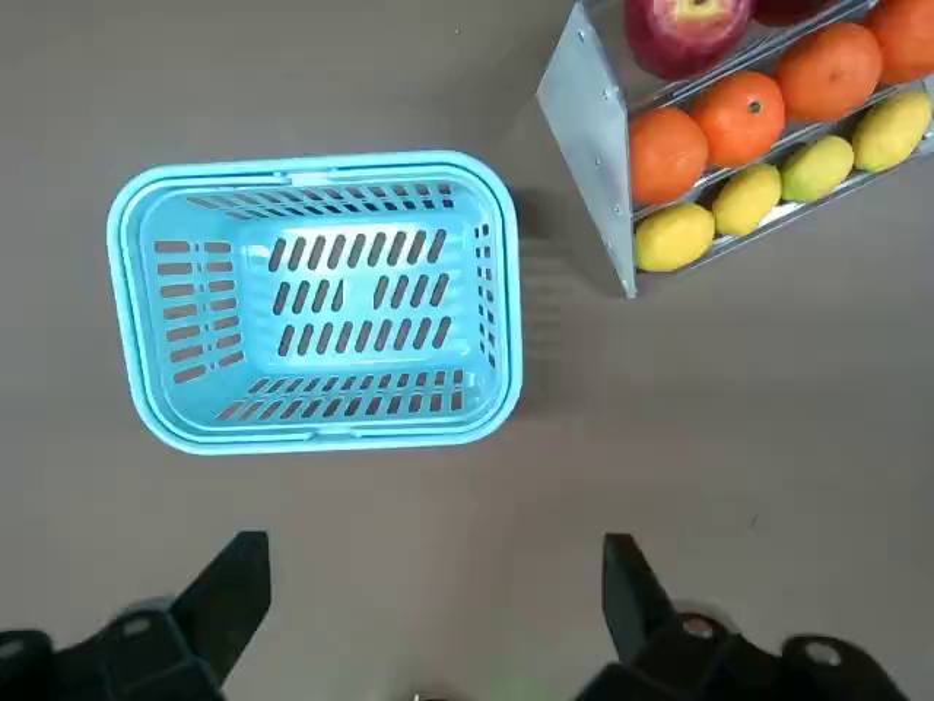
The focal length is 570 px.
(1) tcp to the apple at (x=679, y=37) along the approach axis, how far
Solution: About 8.7 in along the axis.
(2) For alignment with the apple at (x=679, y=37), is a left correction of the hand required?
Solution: No
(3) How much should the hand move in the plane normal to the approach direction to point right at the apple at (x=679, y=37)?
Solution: The gripper should go 5.3 in right and 8.8 in up.
